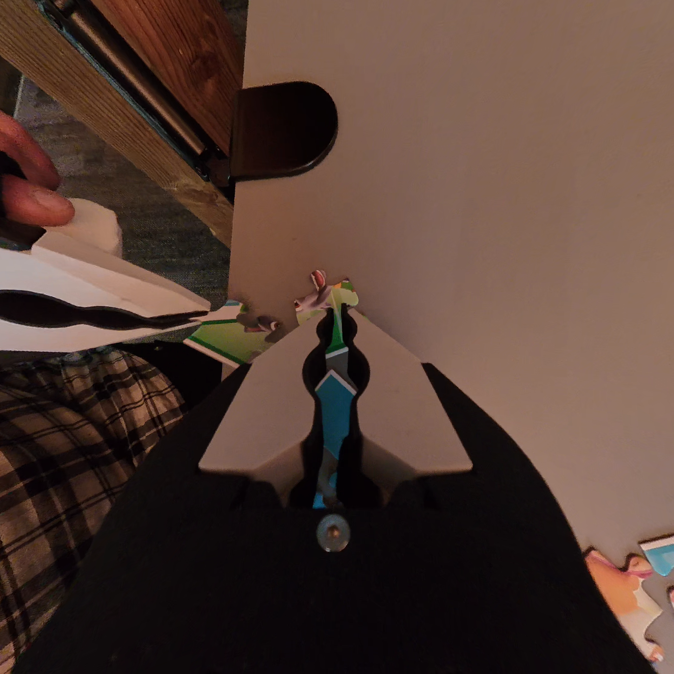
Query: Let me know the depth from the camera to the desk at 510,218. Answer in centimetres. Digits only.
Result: 14.9
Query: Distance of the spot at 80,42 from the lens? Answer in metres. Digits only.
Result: 0.178
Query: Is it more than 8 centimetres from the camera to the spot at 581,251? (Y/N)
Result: Y.
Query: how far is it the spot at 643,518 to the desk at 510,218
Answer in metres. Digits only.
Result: 0.151
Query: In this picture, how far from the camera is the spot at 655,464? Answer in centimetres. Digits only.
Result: 12.6
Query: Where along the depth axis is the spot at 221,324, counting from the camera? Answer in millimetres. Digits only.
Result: 149
